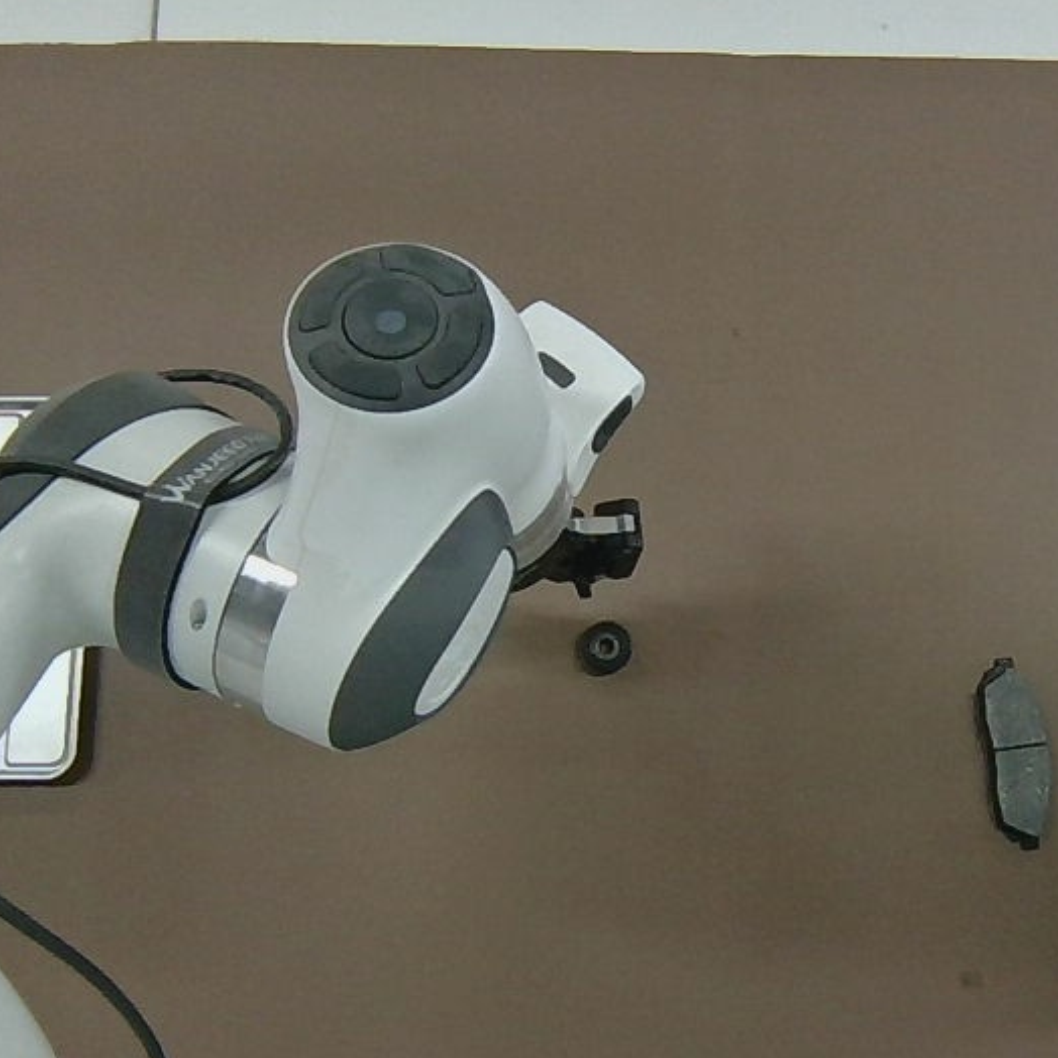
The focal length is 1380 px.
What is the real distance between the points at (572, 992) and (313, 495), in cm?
45.4
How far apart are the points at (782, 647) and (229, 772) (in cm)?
35.4
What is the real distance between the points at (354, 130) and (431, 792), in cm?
44.3
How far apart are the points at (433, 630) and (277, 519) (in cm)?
39.6
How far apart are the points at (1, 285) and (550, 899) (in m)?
0.533
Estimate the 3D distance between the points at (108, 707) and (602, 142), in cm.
48.3
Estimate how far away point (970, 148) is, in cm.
92.4
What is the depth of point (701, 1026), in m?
0.848
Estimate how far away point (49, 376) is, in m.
0.891
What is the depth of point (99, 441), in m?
0.486
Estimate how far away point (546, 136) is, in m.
0.925
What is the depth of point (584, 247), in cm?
91.5
